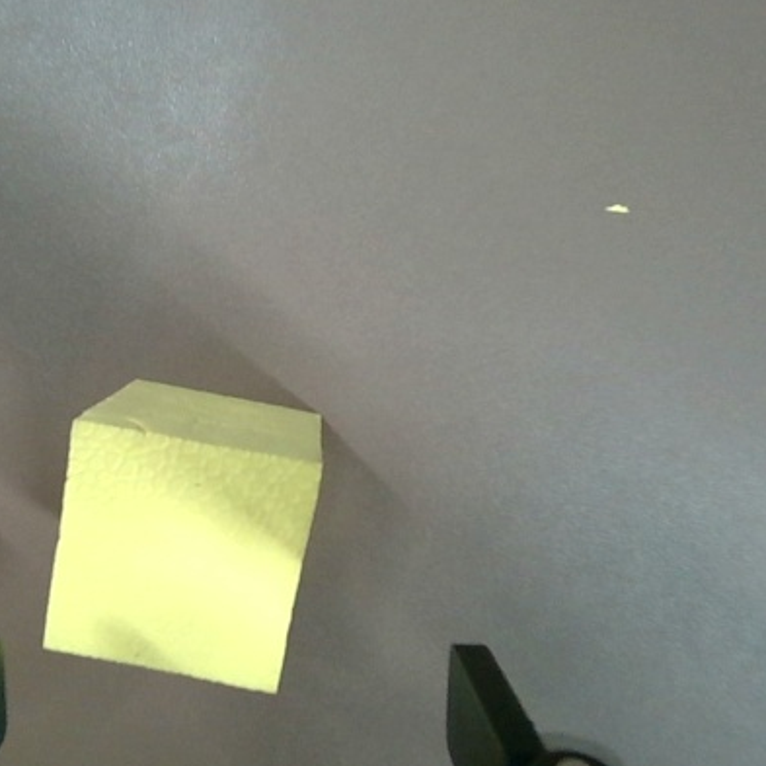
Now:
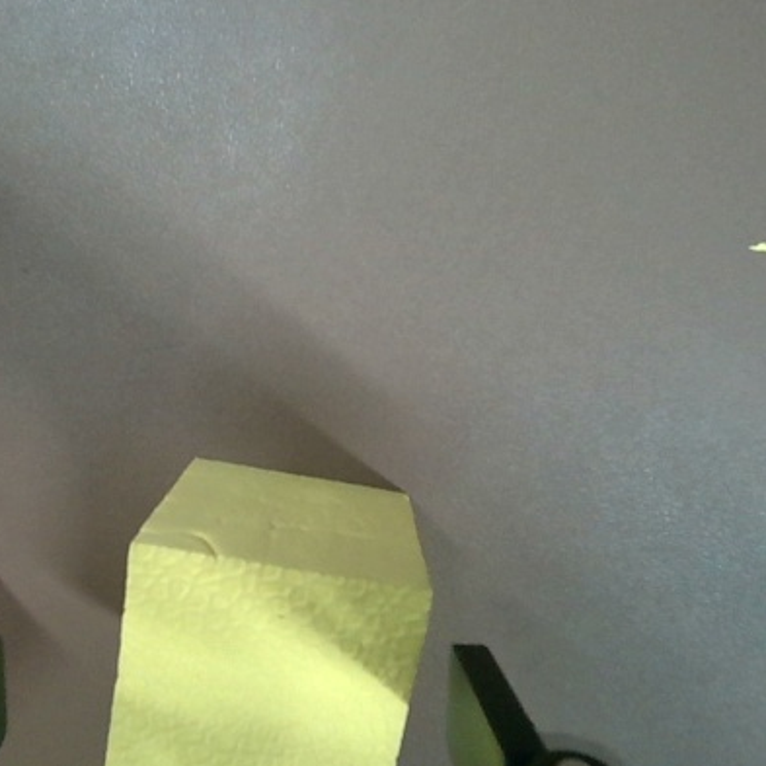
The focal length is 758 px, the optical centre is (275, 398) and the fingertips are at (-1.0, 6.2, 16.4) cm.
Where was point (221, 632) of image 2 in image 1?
[147, 498]
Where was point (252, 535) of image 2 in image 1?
[178, 424]
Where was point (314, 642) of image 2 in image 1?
[225, 507]
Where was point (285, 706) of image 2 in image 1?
[199, 564]
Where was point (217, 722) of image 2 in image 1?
[141, 578]
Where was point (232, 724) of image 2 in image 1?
[155, 580]
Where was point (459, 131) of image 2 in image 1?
[367, 100]
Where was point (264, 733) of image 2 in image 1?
[181, 588]
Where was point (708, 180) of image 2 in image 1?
[574, 150]
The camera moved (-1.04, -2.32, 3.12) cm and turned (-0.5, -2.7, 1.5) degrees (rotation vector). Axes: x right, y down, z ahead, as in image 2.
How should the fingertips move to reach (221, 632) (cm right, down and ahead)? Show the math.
In image 1: (147, 498)
Lens distortion: small
Without the rotation = (147, 498) rotated by (0.5, 2.7, -1.5) degrees = (186, 493)
Shift in y = 493 - 632 = -139 px
Pixels from centre = 493 - 398 = 95 px
Depth = (focal length * move down - pixels from centre * move ahead) / shift = (758 * (-2.32) - 95 * 3.12) / (-139) = (-1758.56 - 296.4) / (-139) = -2054.96 / (-139) = 14.8 cm
Right of the camera = (x - centre x) * depth / focal length = (221 - 275) * 14.8 / 758 = -1.1 cm
Down from the camera = (y - centre y) * depth / focal length = (632 - 398) * 14.8 / 758 = 4.6 cm
Offset = (right, down, depth) - fingertips = (-1.1, 4.6, 14.8) - (-1.0, 6.2, 16.4) = (-0.1, -1.6, -1.6) cm
Between the fingers? maybe
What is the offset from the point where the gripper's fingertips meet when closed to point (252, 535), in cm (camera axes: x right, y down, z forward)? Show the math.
In image 1: (178, 424)
Lens distortion: small
Without the rotation = (178, 424) rotated by (0.5, 2.7, -1.5) degrees = (215, 419)
Shift in y = 419 - 535 = -116 px
Pixels from centre = 419 - 398 = 21 px
Depth = (focal length * move down - pixels from centre * move ahead) / shift = (758 * (-2.32) - 21 * 3.12) / (-116) = (-1758.56 - 65.52) / (-116) = -1824.08 / (-116) = 15.7 cm
Right of the camera = (x - centre x) * depth / focal length = (252 - 275) * 15.7 / 758 = -0.5 cm
Down from the camera = (y - centre y) * depth / focal length = (535 - 398) * 15.7 / 758 = 2.8 cm
Offset = (right, down, depth) - fingertips = (-0.5, 2.8, 15.7) - (-1.0, 6.2, 16.4) = (0.5, -3.4, -0.7) cm
Between the fingers? no
